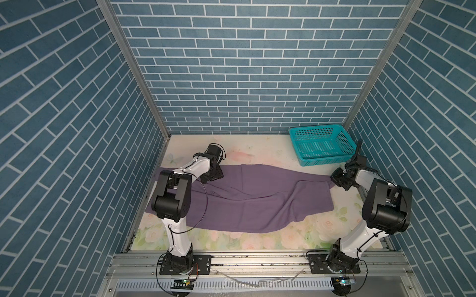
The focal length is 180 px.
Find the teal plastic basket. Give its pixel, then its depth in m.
(312, 145), 1.188 m
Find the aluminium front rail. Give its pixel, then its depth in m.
(388, 264), 0.771 m
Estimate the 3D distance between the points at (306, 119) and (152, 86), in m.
0.93
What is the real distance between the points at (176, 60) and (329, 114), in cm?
92.4
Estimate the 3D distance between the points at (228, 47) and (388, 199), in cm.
85.1
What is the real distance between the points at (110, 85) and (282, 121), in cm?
91.2
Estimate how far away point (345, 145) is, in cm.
110.9
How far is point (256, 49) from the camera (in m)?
0.85
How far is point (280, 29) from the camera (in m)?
0.78
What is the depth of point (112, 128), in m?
0.77
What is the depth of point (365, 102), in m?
1.03
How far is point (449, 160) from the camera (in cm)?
59.9
